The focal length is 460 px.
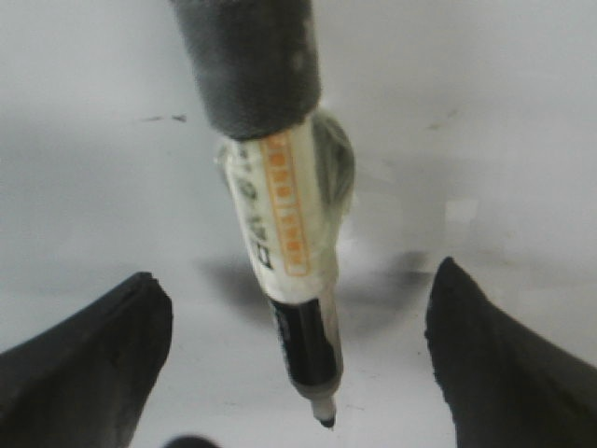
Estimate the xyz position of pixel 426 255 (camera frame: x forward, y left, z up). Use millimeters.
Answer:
(125, -35, -14)

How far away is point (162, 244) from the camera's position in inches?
4.88

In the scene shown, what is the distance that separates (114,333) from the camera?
0.293 ft

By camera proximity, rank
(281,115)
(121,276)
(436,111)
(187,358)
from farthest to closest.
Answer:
(187,358) → (121,276) → (436,111) → (281,115)

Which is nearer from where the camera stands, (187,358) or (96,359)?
(96,359)

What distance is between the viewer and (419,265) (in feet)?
0.417

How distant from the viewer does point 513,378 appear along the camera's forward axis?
0.074 meters

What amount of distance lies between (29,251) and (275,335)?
76 millimetres

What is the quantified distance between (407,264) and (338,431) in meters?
0.100

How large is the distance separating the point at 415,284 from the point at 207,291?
0.061 meters

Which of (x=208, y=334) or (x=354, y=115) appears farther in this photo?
(x=208, y=334)

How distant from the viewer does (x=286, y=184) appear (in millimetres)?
78

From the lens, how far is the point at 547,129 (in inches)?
3.94

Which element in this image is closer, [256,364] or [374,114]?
[374,114]

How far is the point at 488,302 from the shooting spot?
9.2 centimetres

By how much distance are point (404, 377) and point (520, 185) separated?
0.284 ft

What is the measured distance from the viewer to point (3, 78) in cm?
9.5

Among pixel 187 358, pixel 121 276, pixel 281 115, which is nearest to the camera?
pixel 281 115

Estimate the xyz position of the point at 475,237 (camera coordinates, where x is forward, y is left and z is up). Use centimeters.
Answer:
(12.0, -4.6, -0.9)

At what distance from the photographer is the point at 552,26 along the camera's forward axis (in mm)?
87

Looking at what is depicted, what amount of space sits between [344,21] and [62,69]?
0.058m

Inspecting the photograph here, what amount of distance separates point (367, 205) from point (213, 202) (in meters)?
0.039

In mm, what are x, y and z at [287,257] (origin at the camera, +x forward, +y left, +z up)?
(87, 2, -10)
